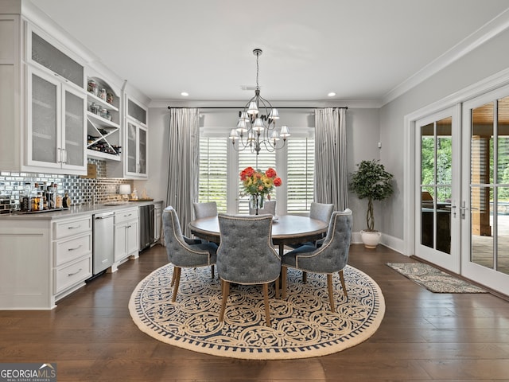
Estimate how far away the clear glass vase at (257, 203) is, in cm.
331.2
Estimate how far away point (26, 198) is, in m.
2.99
